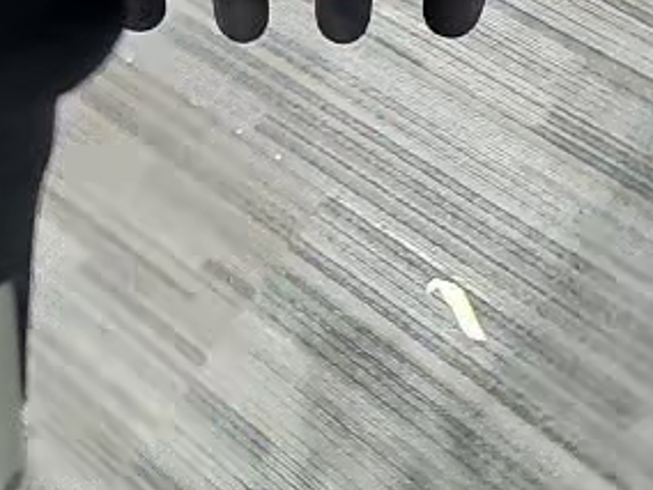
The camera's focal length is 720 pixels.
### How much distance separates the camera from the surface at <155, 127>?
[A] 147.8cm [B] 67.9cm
B

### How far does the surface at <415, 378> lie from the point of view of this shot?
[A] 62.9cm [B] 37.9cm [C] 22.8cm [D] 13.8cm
A

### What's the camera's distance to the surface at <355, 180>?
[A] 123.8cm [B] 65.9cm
B

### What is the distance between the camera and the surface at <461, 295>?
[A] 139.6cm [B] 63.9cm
B

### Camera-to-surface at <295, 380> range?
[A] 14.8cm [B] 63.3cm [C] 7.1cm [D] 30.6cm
B

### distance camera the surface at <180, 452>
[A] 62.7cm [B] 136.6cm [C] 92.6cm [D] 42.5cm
A

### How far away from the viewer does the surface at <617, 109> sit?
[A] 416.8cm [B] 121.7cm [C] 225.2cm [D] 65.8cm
D

